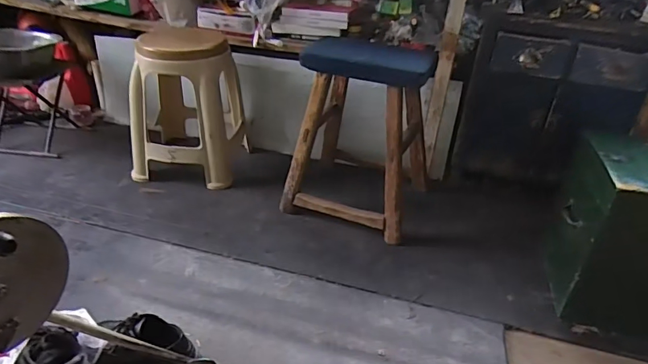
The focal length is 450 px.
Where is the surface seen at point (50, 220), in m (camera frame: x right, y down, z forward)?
(-0.670, 0.094, 1.106)

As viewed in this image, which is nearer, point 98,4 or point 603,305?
point 603,305

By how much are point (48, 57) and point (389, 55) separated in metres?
0.962

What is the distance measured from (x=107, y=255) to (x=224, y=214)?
0.300 m

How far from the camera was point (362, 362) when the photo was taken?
88.5 cm

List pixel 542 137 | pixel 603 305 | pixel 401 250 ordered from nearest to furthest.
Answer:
pixel 603 305 → pixel 401 250 → pixel 542 137

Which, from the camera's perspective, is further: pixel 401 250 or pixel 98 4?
pixel 98 4

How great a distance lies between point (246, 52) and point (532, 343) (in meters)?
1.038

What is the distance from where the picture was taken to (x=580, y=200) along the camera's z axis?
98.9 cm

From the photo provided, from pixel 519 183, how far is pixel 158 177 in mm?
1058

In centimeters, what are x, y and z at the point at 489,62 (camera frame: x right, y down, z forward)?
(43.9, -31.8, 120.0)

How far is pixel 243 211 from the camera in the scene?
48.58 inches

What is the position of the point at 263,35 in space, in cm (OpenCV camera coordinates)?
(-17.3, -42.3, 130.3)

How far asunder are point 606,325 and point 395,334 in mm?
449

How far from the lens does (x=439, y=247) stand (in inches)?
46.47

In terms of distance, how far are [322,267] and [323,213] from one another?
0.166m

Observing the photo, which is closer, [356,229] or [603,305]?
[603,305]

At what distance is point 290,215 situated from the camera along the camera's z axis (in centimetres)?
123.1

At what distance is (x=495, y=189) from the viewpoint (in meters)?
1.389

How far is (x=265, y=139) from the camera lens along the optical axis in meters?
1.466

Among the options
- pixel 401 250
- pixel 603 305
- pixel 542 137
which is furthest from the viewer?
pixel 542 137

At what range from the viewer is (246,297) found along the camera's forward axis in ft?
3.296

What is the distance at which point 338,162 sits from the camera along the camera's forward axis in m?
1.415
